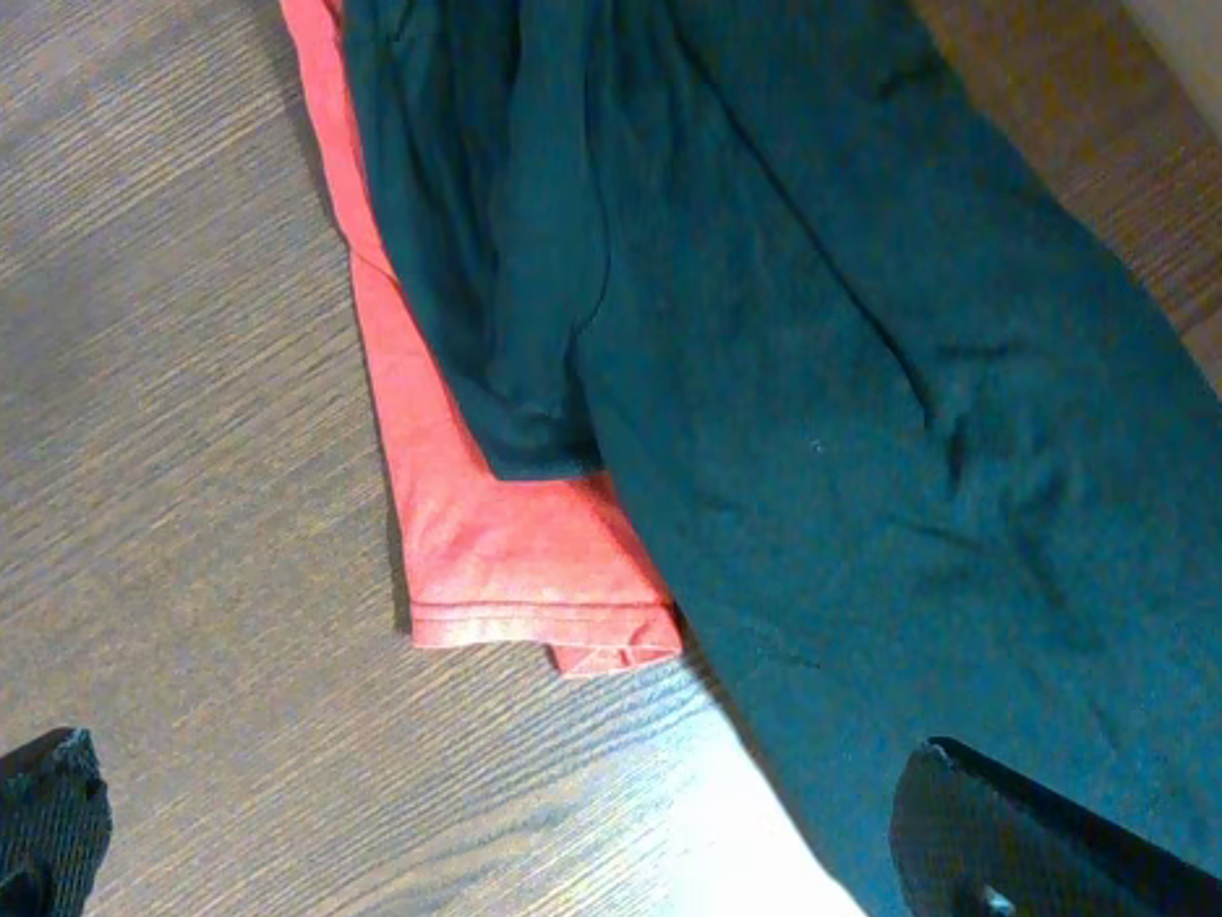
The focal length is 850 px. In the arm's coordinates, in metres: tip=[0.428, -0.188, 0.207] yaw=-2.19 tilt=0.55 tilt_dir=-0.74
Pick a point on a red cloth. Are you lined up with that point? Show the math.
Red cloth: at (526, 565)
Where the gripper would land: (457, 635)
Error right in the picture ≈ 0.024 m
Error up in the picture ≈ 0.025 m
Picture right, in the arm's axes = (cos(yaw), sin(yaw)) = (cos(-2.19), sin(-2.19)) = (-0.580, -0.814)
Picture up, in the arm's axes = (-sin(yaw), cos(yaw)) = (0.814, -0.580)
Move = error right * picture right + error up * picture up = 0.024 * (-0.580, -0.814) + 0.025 * (0.814, -0.580) = (0.006, -0.034) m
Goal = tip + move = (0.428, -0.188) + (0.006, -0.034) = (0.434, -0.222) m
Distance to move = sqrt(0.006^2 + (-0.034)^2) = 0.035 m
Lined up (within 0.02 m)? 0.035 >= 0.02, so no
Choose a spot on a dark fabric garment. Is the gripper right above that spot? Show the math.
Dark fabric garment: at (758, 286)
Where the gripper would land: (457, 635)
Error right in the picture ≈ 0.100 m
Error up in the picture ≈ 0.119 m
Picture right, in the arm's axes = (cos(yaw), sin(yaw)) = (cos(-2.19), sin(-2.19)) = (-0.580, -0.814)
Picture up, in the arm's axes = (-sin(yaw), cos(yaw)) = (0.814, -0.580)
Move = error right * picture right + error up * picture up = 0.100 * (-0.580, -0.814) + 0.119 * (0.814, -0.580) = (0.039, -0.150) m
Goal = tip + move = (0.428, -0.188) + (0.039, -0.150) = (0.467, -0.338) m
Distance to move = sqrt(0.039^2 + (-0.150)^2) = 0.155 m
Lined up (within 0.02 m)? 0.155 >= 0.02, so no
